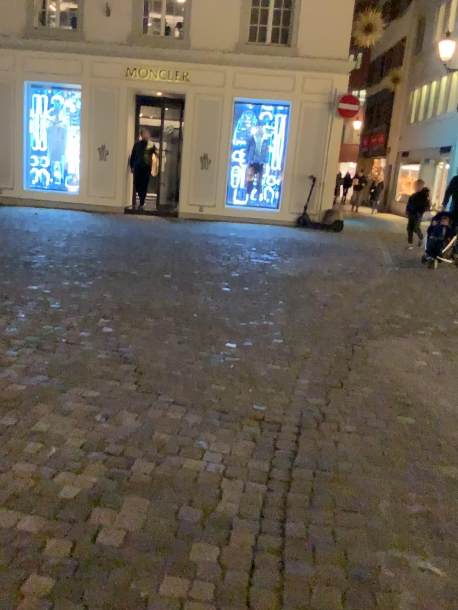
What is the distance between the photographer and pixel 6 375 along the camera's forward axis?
134 inches

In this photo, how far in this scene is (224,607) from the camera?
185cm

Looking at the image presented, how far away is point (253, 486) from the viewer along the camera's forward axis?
8.27 feet

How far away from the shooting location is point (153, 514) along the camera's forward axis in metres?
2.26

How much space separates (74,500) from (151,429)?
715mm

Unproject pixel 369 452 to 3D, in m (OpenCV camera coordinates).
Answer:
(0.68, 0.71, 2.92)

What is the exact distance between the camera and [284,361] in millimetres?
4186

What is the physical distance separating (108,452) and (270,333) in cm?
236

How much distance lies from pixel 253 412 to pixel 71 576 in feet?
5.10

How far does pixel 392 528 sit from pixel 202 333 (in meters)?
2.56

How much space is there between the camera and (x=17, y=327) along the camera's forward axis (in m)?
4.26

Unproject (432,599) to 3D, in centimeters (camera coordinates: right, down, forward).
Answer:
(64, 93, 192)

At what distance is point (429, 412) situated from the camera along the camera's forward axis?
3.48m

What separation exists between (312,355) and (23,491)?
252 centimetres

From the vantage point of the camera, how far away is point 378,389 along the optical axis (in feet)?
12.4

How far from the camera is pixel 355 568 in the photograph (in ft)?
6.72

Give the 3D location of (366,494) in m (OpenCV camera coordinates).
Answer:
(0.57, 0.79, 2.53)

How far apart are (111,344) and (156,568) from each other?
2316 millimetres
